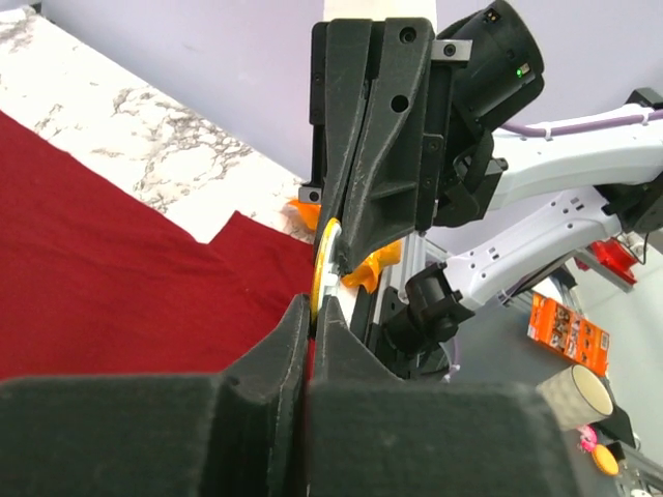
Would you say the brooch located at (323, 264) or the spot at pixel (159, 104) is farther from the camera?
Answer:
the spot at pixel (159, 104)
Which is closer: the spot at pixel (188, 229), the spot at pixel (99, 50)?
Answer:
the spot at pixel (188, 229)
Where along the depth axis is the spot at pixel (425, 136), counting from the camera? Roughly is fine.
Answer:
0.20 m
distance from camera to the spot at pixel (551, 103)? Roughly is fine.
Answer:
0.67 m
